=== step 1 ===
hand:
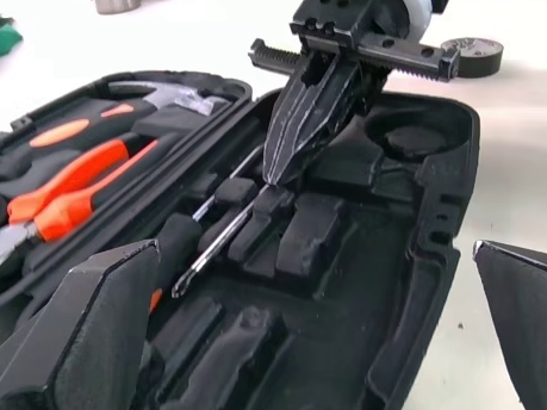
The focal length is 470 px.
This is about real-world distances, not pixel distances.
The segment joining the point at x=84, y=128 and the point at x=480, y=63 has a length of 305 millimeters.
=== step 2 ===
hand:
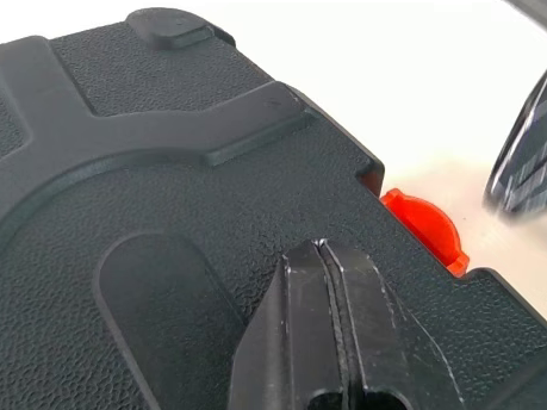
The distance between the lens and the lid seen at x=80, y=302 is 91 millimeters.
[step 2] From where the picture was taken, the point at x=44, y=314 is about 89 millimeters away.
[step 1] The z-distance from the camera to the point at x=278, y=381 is 160 millimeters.
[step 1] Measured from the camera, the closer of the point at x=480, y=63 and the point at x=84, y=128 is the point at x=84, y=128.
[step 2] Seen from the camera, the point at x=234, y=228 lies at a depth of 107 millimeters.
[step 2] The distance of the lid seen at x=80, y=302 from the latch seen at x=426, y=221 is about 89 millimeters.
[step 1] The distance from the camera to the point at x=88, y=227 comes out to 208 millimeters.
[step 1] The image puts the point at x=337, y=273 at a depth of 204 millimeters.
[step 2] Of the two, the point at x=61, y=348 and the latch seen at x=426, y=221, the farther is the latch seen at x=426, y=221.
